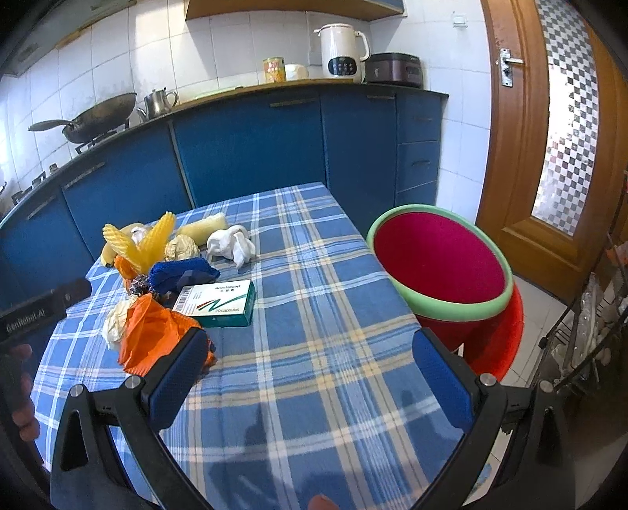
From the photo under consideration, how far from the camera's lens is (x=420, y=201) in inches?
47.79

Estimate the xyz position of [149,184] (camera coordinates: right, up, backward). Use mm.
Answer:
(-452, 208, -536)

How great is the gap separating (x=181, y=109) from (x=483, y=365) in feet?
2.744

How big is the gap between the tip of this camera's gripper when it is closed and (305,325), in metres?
0.100

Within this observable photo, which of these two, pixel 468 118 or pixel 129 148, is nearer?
pixel 129 148

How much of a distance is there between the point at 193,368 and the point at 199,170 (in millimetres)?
651

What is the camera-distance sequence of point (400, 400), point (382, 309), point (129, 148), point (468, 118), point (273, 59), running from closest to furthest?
point (400, 400)
point (382, 309)
point (129, 148)
point (273, 59)
point (468, 118)

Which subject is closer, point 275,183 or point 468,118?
point 275,183

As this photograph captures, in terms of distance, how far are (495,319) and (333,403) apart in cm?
31.7

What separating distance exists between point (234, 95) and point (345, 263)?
57.0 centimetres

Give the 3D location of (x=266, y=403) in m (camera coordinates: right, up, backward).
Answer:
(-0.036, -0.114, -0.164)

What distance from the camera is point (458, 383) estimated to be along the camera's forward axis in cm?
6.4

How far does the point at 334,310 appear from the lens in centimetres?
23.6

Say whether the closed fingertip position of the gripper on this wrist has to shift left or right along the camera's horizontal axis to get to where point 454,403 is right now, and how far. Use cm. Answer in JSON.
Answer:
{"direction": "right", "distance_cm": 4.9}

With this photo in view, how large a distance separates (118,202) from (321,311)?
2.139ft

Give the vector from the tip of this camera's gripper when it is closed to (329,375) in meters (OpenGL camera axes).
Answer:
(0.013, -0.058, -0.051)

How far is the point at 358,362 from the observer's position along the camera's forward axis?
0.187 meters

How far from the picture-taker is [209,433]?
0.141m

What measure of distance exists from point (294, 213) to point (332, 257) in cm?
14.5

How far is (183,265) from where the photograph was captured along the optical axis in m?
0.245

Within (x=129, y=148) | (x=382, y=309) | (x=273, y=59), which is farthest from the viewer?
(x=273, y=59)

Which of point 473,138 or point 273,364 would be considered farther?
point 473,138

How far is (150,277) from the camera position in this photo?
219 millimetres

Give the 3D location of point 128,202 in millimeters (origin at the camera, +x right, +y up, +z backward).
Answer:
(-518, 161, -522)

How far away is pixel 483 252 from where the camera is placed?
354mm

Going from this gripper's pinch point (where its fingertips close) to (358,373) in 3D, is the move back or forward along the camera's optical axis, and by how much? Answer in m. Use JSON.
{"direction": "forward", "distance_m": 0.049}

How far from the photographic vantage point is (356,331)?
213mm
